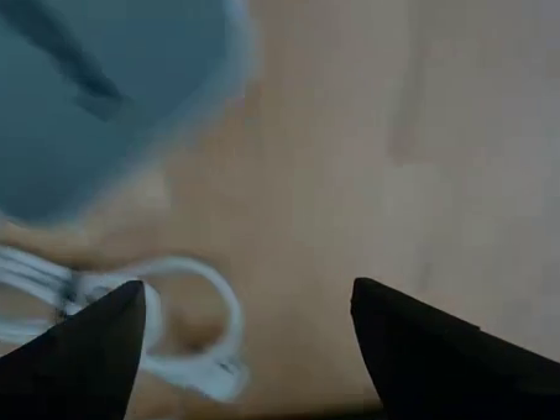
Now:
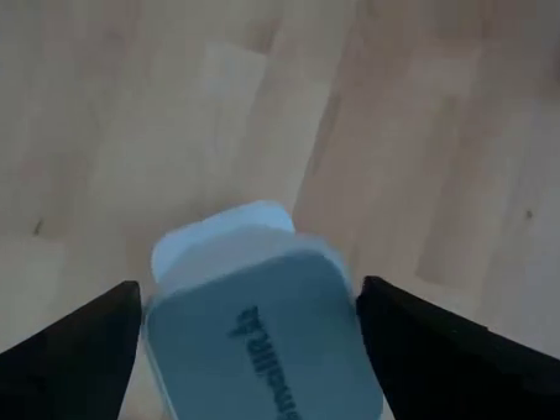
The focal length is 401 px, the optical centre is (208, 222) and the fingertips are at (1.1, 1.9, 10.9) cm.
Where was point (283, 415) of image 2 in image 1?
[85, 92]
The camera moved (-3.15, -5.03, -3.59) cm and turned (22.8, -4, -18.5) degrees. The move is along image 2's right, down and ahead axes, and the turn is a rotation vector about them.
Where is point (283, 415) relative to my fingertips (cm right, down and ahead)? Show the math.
Match in image 1: (85, 92)
Lens distortion: small
Without the rotation = (85, 92) rotated by (-22.8, 4, 18.5) degrees = (140, 229)
Parallax in y = 229 − 415 = -186 px
Pixels from centre = 229 − 222 = 7 px
Depth = (focal length × move down − pixels from centre × move ahead) ÷ parallax = (401 × (-5.03) − 7 × (-3.59)) ÷ (-186) = (-2017.03 − (-25.13)) ÷ (-186) = -1991.9 ÷ (-186) = 10.7 cm
Right of the camera = (x − centre x) × depth ÷ focal length = (283 − 208) × 10.7 ÷ 401 = 2.0 cm
Down from the camera = (y − centre y) × depth ÷ focal length = (415 − 222) × 10.7 ÷ 401 = 5.1 cm
From the fingertips = (right, down, depth) − fingertips = (2.0, 5.1, 10.7) − (1.1, 1.9, 10.9) = (0.9, 3.2, -0.2) cm
Between the fingers? no
